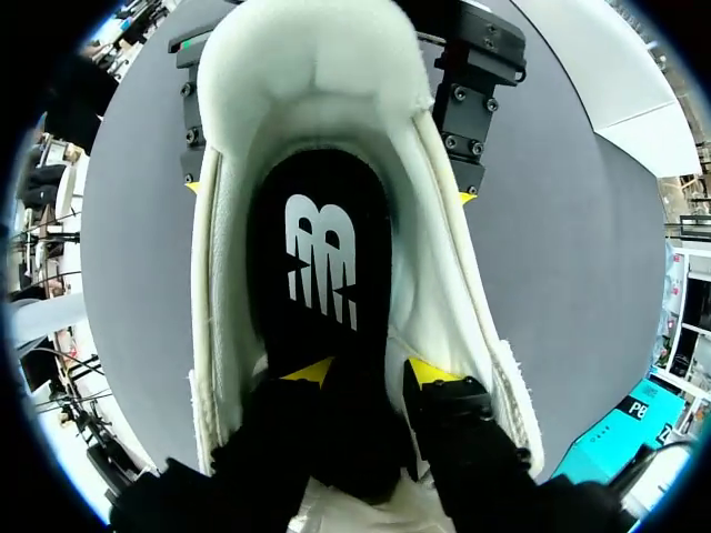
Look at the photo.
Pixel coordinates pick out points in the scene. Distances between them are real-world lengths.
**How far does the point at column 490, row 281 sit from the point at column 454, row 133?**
10.0 centimetres.

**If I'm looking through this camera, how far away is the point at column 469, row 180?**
8.0 centimetres.

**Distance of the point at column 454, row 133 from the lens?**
7.2 centimetres.

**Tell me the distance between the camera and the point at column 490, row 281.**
14.0 centimetres.

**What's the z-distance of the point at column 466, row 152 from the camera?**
7.6 centimetres.

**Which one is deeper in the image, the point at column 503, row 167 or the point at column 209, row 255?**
The point at column 503, row 167.

